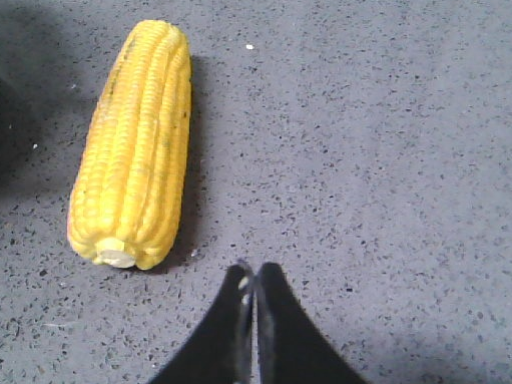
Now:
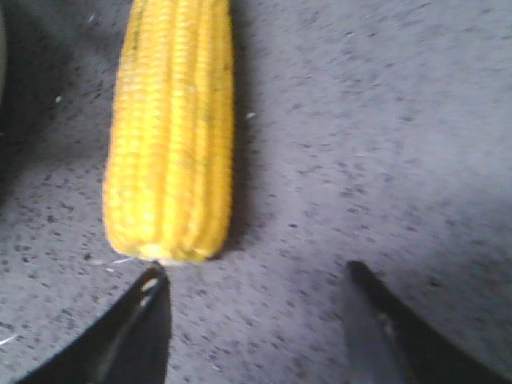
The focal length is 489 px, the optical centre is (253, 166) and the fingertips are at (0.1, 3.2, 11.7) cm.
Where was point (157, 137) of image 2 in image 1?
[123, 151]
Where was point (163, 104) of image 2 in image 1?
[131, 129]
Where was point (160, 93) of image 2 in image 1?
[129, 121]
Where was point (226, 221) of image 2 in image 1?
[175, 226]
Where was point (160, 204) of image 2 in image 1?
[120, 200]
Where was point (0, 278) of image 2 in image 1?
out of view
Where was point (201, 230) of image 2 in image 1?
[153, 226]
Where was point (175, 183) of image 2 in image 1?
[135, 186]
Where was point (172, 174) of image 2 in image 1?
[133, 179]
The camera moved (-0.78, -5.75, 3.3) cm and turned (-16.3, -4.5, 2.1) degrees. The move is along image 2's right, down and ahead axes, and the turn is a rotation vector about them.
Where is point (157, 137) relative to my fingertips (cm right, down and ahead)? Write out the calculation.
Same point in image 1: (123, 151)
Lens distortion: small
With the camera's turn undone = (123, 151) rotated by (16.3, 4.5, -2.1) degrees = (155, 13)
Parallax in y = 13 - 137 = -124 px
Pixels from centre = 13 - 166 = -153 px
Depth = (focal length * move down - pixels from centre * move ahead) / parallax = (489 * (-5.75) - (-153) * 3.3) / (-124) = (-2811.75 - (-504.9)) / (-124) = -2306.85 / (-124) = 18.6 cm
Right of the camera = (x - centre x) * depth / focal length = (157 - 253) * 18.6 / 489 = -3.7 cm
Down from the camera = (y - centre y) * depth / focal length = (137 - 166) * 18.6 / 489 = -1.1 cm
From the fingertips = (right, down, depth) - fingertips = (-3.7, -1.1, 18.6) - (0.1, 3.2, 11.7) = (-3.8, -4.3, 6.9) cm
Is that point where the fingertips would close? no
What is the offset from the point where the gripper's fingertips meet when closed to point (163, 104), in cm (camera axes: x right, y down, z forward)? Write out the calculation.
Same point in image 1: (131, 129)
Lens distortion: small
With the camera's turn undone = (131, 129) rotated by (16.3, 4.5, -2.1) degrees = (161, -12)
Parallax in y = -12 - 104 = -116 px
Pixels from centre = -12 - 166 = -178 px
Depth = (focal length * move down - pixels from centre * move ahead) / parallax = (489 * (-5.75) - (-178) * 3.3) / (-116) = (-2811.75 - (-587.4)) / (-116) = -2224.35 / (-116) = 19.2 cm
Right of the camera = (x - centre x) * depth / focal length = (163 - 253) * 19.2 / 489 = -3.5 cm
Down from the camera = (y - centre y) * depth / focal length = (104 - 166) * 19.2 / 489 = -2.4 cm
From the fingertips = (right, down, depth) - fingertips = (-3.5, -2.4, 19.2) - (0.1, 3.2, 11.7) = (-3.6, -5.6, 7.5) cm
Is that point where the fingertips would close? no
